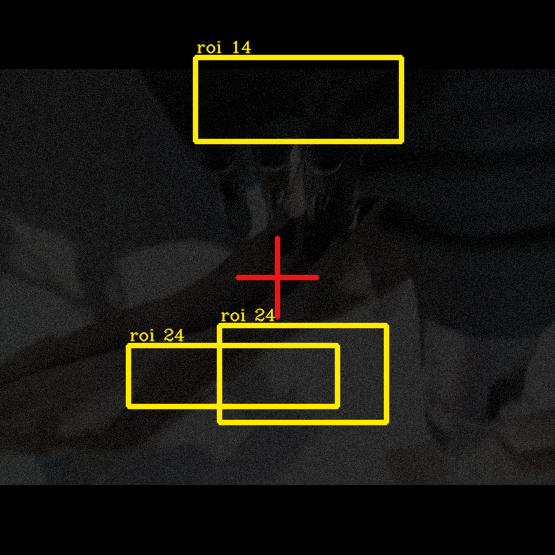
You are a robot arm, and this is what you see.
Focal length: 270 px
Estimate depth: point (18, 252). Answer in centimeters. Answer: The depth is 16.5 cm.
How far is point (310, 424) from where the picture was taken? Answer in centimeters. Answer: Roughly 17.0 cm.
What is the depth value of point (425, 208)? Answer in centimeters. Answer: I'd say 6.1 cm.
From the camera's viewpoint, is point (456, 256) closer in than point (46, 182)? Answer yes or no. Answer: Yes
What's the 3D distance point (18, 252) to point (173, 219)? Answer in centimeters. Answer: ~9.3 cm
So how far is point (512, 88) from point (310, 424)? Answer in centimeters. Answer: They're about 17.3 cm apart.
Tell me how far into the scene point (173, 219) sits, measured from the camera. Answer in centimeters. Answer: About 18.1 cm.
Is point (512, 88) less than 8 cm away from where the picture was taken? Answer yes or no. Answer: Yes
